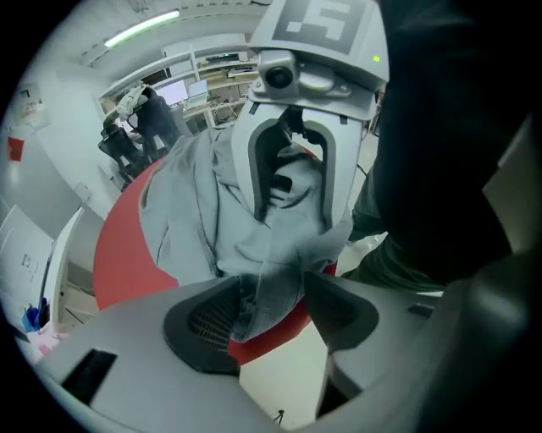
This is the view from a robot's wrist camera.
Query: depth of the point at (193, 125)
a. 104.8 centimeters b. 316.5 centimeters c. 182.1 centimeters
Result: c. 182.1 centimeters
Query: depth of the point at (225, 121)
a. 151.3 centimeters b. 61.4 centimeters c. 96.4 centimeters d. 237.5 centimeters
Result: d. 237.5 centimeters
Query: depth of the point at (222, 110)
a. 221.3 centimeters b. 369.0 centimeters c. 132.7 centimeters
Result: a. 221.3 centimeters
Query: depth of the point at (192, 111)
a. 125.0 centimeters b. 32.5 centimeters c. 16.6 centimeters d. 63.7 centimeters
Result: a. 125.0 centimeters
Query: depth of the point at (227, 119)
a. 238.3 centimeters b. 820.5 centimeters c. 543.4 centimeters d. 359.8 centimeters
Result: a. 238.3 centimeters
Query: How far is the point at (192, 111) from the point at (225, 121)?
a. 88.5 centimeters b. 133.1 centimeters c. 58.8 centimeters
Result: b. 133.1 centimeters
